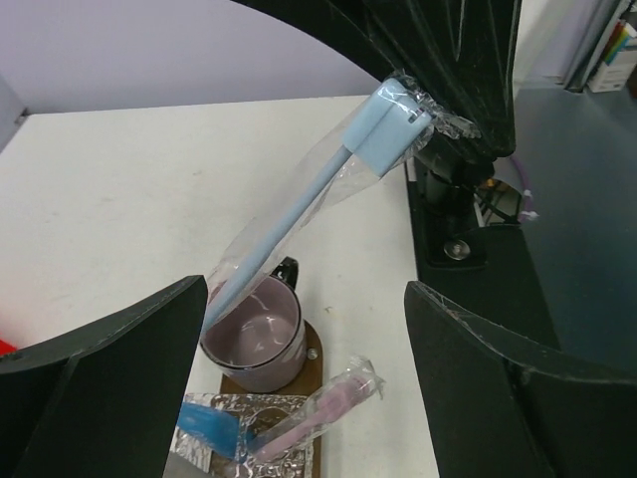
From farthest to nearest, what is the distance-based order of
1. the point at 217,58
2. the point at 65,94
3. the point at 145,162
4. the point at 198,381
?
the point at 65,94 > the point at 217,58 > the point at 145,162 > the point at 198,381

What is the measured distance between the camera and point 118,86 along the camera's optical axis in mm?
740

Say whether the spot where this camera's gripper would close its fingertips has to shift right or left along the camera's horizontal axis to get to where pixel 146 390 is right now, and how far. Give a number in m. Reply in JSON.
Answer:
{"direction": "left", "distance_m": 0.040}

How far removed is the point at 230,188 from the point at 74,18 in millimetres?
405

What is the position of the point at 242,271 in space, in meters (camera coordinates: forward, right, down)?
(0.181, -0.034, 0.013)

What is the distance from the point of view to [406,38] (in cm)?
12.6

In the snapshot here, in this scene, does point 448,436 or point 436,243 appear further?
point 436,243

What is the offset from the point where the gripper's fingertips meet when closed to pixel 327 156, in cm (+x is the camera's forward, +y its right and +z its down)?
(0.2, 0.9, -5.1)

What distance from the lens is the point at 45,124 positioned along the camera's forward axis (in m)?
0.73

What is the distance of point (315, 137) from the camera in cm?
63.6

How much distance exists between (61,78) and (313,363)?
28.84 inches

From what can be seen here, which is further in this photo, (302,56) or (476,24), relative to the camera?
(302,56)

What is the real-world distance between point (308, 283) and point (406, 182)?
0.21m

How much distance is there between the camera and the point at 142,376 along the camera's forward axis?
0.325 ft

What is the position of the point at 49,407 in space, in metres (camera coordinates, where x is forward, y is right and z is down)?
(0.066, -0.045, 0.028)

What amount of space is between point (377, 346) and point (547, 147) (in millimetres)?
412

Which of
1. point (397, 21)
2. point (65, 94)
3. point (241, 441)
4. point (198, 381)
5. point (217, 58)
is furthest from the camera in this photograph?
point (65, 94)

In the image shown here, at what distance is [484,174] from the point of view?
43.6cm

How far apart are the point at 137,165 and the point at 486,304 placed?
1.826 ft

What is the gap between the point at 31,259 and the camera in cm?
53.8

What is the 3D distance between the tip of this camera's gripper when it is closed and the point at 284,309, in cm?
24.3

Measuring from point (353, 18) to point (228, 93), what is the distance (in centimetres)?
66.7

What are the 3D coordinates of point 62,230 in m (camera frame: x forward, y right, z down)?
(0.565, -0.371, -0.019)

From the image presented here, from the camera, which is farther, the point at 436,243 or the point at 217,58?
the point at 217,58

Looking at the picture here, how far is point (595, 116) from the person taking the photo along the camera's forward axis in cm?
61.4

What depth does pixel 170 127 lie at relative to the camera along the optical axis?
688 millimetres

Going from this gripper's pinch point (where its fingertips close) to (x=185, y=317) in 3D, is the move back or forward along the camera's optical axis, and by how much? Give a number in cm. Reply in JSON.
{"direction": "back", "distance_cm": 2.0}
